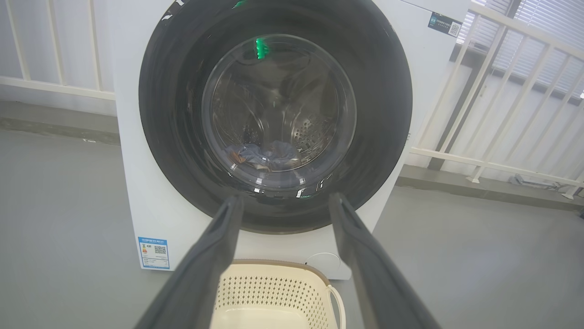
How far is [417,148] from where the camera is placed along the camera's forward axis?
57.99 inches

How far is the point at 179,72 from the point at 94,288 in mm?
554

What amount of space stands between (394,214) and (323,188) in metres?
0.811

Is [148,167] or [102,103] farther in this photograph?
[102,103]

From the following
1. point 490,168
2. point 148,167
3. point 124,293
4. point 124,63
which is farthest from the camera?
point 490,168

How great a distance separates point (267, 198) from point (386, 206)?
90.0 centimetres

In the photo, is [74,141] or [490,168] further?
[490,168]

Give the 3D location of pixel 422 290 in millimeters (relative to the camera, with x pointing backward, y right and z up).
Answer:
(-724, 431, -377)

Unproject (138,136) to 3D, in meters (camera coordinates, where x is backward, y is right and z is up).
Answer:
(-0.409, -0.289, 0.075)

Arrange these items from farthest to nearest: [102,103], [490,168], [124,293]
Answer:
[490,168]
[102,103]
[124,293]

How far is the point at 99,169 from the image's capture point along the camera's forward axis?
0.932 meters

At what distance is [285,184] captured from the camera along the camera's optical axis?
511 mm

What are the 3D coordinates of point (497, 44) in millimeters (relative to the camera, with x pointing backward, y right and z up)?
(-1226, 1195, 772)

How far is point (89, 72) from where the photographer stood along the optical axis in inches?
41.17

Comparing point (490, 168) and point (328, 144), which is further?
point (490, 168)

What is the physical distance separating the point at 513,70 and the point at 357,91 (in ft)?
5.513

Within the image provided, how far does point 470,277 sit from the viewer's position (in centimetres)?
82.4

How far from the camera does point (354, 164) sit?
452 mm

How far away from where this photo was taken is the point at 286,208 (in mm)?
479

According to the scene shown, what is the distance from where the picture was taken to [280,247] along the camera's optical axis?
578mm

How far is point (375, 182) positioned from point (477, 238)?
1.011m

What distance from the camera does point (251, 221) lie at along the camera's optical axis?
1.578ft

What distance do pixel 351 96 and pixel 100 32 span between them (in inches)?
49.58
